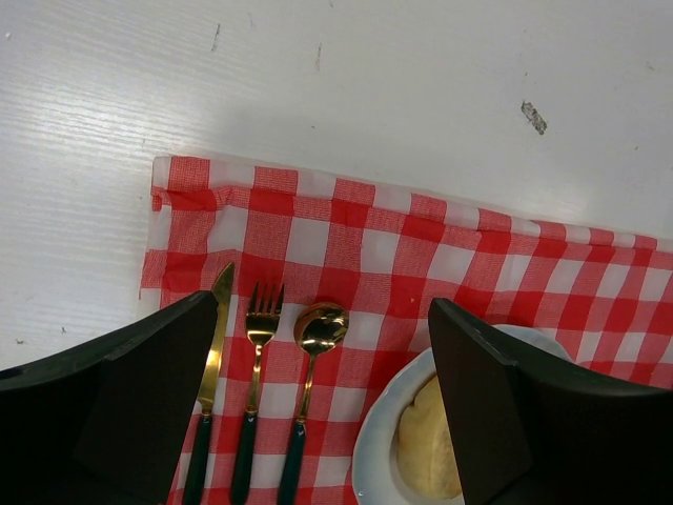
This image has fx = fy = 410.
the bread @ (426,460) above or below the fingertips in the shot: below
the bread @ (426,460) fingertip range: 7.7 in
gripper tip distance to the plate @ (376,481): 9.2 in
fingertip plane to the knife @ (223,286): 3.1 in
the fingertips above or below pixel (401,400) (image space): above
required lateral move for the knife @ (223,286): left
